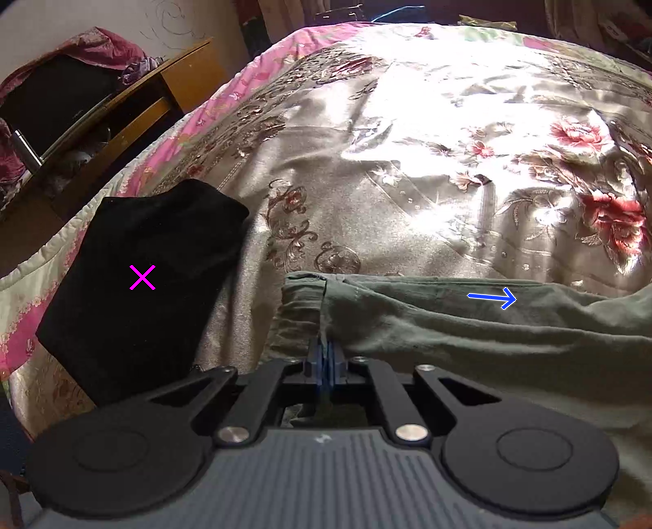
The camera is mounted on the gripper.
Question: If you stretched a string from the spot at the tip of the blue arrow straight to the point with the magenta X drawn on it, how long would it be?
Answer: 0.312 m.

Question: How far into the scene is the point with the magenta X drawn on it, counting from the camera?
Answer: 0.254 m.

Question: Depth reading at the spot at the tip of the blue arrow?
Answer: 0.179 m.

